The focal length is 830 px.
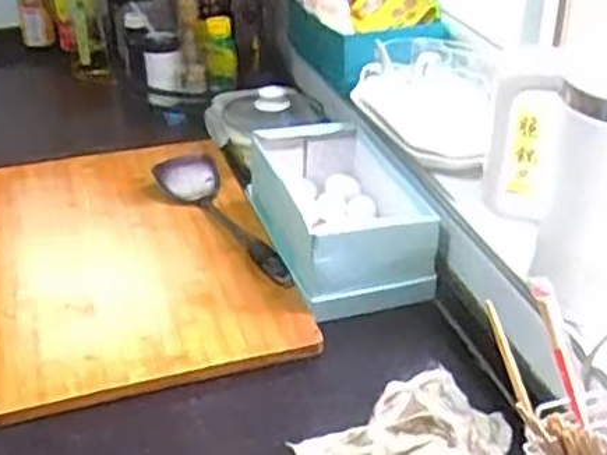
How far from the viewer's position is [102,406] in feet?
2.761

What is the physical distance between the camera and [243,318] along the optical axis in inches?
37.14

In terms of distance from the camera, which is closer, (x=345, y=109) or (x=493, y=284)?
(x=493, y=284)

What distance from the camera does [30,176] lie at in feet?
3.962

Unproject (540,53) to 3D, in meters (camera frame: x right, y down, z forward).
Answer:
(0.278, -0.204, 0.972)

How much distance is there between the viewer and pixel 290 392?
0.870 metres

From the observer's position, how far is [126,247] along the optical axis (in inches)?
41.72

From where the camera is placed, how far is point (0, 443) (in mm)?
808

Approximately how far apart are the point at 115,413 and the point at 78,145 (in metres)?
0.840

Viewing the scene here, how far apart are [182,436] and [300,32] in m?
0.925

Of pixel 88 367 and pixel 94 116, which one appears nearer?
pixel 88 367

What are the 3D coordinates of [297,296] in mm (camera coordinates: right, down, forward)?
(-7, 81, 979)

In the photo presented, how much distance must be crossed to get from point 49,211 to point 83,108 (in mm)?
498

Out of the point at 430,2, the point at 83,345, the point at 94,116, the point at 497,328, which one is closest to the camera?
the point at 497,328

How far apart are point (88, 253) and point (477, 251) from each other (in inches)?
18.87

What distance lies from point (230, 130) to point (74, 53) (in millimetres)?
491

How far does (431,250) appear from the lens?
0.960 m

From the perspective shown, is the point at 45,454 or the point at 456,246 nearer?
the point at 45,454

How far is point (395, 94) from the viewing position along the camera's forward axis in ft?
3.857

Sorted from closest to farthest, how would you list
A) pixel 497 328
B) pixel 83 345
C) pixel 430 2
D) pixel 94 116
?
pixel 497 328 → pixel 83 345 → pixel 430 2 → pixel 94 116

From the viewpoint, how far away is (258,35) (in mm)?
1539

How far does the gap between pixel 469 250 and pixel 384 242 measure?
0.104m

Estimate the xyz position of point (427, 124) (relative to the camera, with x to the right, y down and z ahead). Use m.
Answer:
(0.179, -0.148, 1.199)
